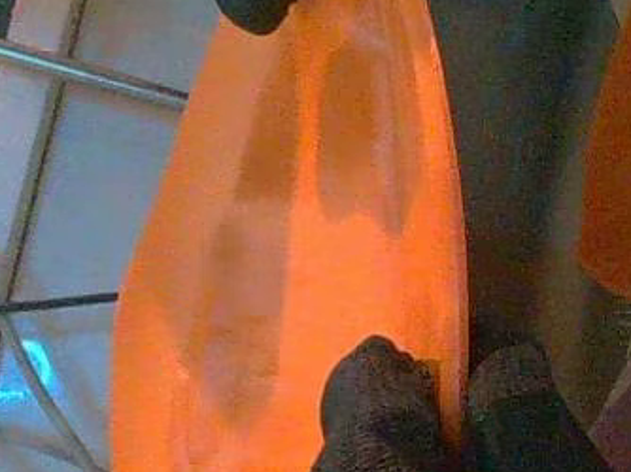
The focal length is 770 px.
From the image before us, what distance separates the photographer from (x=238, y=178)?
0.228m

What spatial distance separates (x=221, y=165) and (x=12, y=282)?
0.375 m

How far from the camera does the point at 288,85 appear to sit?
0.192 meters

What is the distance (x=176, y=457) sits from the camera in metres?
0.247

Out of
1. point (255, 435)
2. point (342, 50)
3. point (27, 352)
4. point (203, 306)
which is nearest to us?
point (342, 50)

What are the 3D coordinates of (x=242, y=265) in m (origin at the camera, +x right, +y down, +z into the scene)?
(-0.021, 0.009, 0.225)

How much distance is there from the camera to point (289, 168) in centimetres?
19.6

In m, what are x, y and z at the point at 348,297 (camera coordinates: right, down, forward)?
(0.007, 0.014, 0.163)

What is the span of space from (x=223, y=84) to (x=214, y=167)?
0.026 m

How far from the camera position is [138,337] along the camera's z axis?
0.901ft

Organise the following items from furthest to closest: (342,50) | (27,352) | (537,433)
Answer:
(27,352), (342,50), (537,433)

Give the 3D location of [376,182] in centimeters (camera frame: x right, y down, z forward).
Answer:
(1.2, -1.0, 15.0)

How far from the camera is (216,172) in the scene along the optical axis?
0.784ft

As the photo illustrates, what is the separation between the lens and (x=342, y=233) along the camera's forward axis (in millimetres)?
167

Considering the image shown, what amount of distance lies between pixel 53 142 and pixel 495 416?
55.7 cm

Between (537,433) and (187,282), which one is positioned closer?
(537,433)

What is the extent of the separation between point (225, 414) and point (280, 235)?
0.059m

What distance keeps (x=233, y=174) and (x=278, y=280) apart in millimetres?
43

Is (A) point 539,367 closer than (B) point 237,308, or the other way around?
(A) point 539,367

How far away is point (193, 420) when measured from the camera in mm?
244

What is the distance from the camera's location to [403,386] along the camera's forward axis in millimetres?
83

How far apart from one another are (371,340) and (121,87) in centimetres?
49.8
